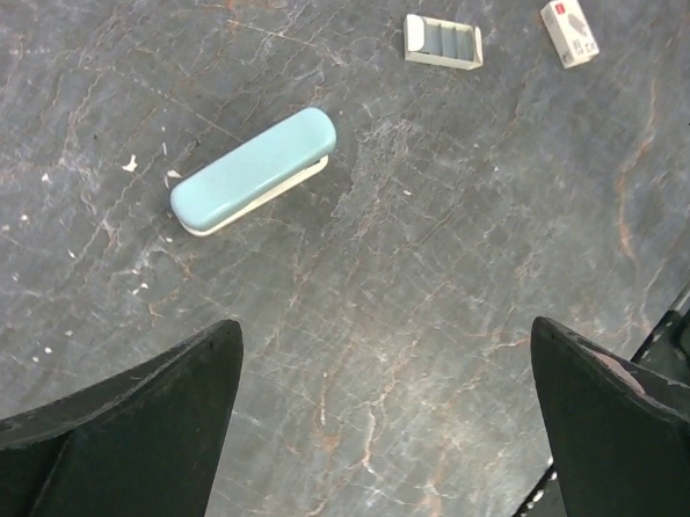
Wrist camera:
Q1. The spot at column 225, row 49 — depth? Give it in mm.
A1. 349

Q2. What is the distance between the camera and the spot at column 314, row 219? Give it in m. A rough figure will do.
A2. 0.35

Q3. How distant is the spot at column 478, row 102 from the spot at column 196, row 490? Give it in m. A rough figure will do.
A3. 0.36

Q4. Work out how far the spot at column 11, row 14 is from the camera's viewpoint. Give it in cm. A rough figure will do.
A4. 32

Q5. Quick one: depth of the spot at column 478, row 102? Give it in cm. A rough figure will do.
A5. 39

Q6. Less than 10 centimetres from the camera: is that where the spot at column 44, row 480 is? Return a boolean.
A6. true

